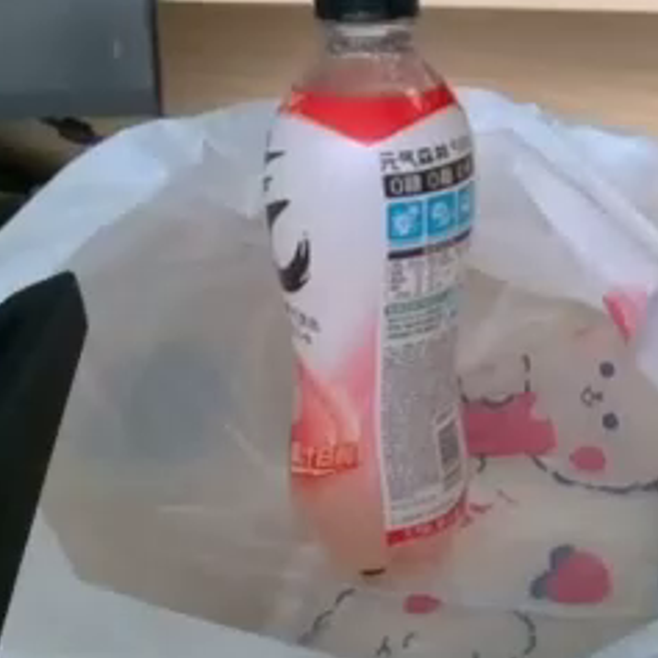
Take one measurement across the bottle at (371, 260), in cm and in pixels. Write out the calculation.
Physical size ~ 5.2 cm
Edges: (276, 260), (462, 260)
Size in pixels = 462 - 276 = 186 px
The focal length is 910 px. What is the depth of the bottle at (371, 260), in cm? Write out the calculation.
Distance from the camera = focal length * physical size / size in pixels = 910 * 5.2 / 186 = 25.4 cm
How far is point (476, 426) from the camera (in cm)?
38.3
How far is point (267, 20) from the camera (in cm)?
56.3
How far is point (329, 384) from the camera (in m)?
0.268
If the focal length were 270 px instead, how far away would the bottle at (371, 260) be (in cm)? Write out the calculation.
Distance from the camera = focal length * physical size / size in pixels = 270 * 5.2 / 186 = 7.5 cm
